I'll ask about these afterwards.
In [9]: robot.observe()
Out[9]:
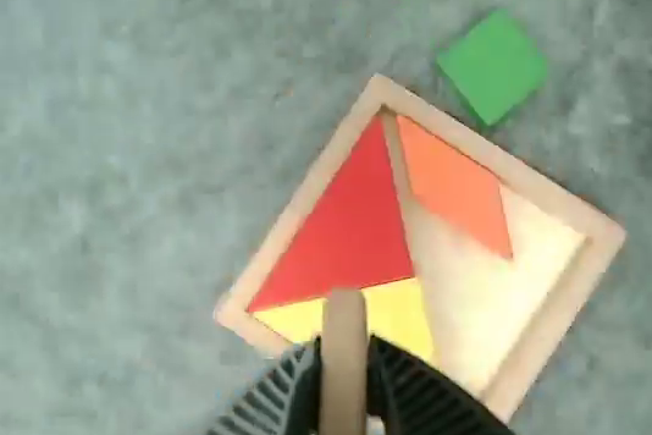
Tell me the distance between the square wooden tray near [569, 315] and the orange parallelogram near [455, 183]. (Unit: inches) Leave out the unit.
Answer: 2.8
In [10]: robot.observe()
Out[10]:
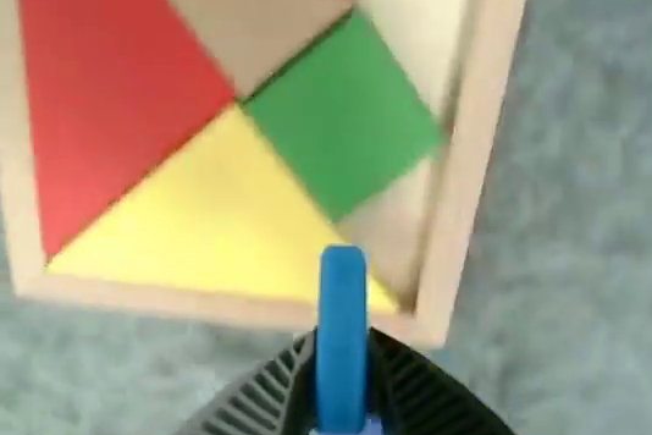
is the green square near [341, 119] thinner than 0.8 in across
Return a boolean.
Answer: false
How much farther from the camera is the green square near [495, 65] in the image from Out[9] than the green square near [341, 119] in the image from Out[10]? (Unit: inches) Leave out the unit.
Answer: 3.6
